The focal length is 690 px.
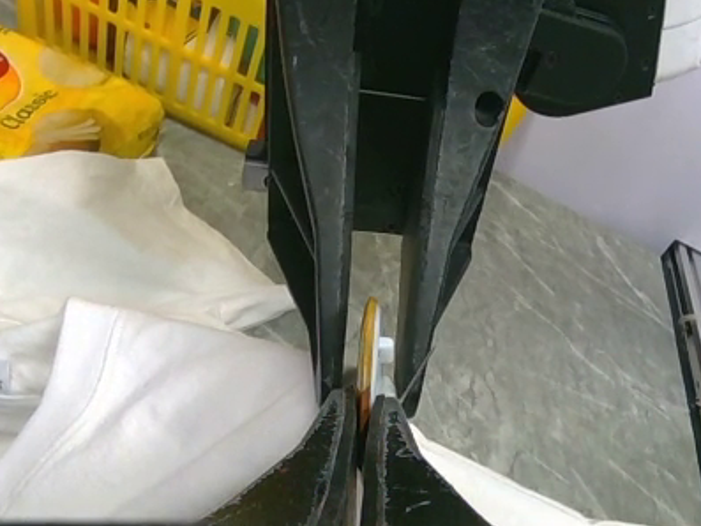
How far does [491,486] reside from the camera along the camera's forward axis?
419 mm

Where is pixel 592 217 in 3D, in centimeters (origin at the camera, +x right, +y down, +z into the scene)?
(29.6, -5.5, 83.5)

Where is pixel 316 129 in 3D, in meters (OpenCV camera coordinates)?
(-0.008, -0.032, 0.172)

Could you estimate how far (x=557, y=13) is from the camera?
0.249 m

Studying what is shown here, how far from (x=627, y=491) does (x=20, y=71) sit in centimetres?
52.8

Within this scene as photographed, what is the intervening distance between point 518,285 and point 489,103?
1.513ft

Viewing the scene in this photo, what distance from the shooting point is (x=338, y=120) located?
17.1cm

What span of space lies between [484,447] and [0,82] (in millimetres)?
419

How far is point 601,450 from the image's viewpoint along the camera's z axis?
488 millimetres

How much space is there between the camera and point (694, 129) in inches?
29.73

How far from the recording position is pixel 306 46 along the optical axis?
0.171m

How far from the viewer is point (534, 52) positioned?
0.840ft

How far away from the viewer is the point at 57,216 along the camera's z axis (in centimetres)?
42.0

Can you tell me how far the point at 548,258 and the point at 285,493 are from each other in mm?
622

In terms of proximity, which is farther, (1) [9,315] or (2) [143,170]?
(2) [143,170]

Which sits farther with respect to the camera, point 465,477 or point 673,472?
point 673,472

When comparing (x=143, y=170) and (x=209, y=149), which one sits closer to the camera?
(x=143, y=170)
